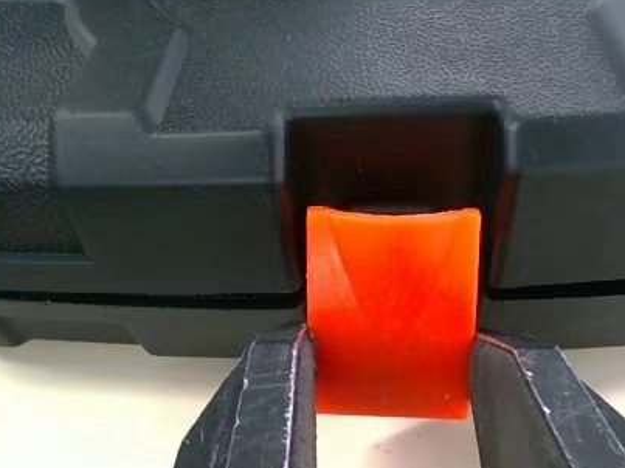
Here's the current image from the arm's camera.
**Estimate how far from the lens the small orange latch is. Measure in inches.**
3.8

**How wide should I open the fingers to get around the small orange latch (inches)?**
1.1

